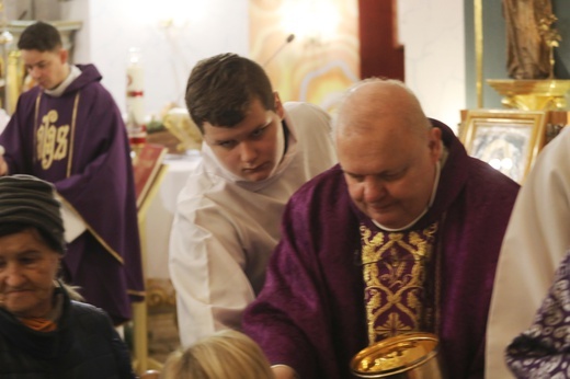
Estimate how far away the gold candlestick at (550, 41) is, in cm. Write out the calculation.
Edge pixels: (541, 18), (553, 78)
Actual span: about 32.8 cm
Apparent span = sqrt((553 - 541)^2 + (78 - 18)^2) = 61 px
Focal length: about 1640 px
Depth = focal length * actual span / apparent span = 1640 * 32.8 / 61 = 881.8 cm
